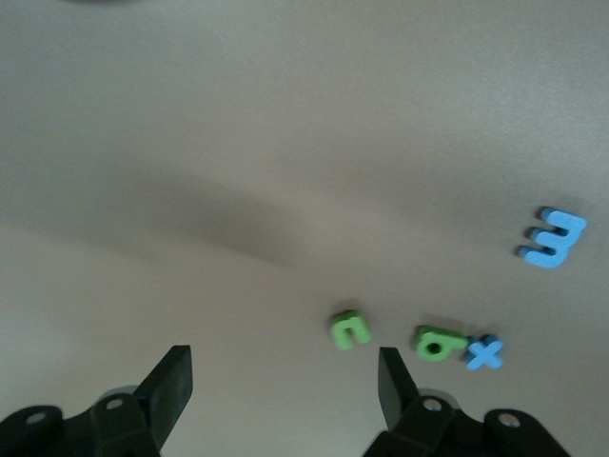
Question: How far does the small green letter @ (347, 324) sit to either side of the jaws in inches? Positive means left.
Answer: -1.5

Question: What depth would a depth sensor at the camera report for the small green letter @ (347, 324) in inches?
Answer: 10.2

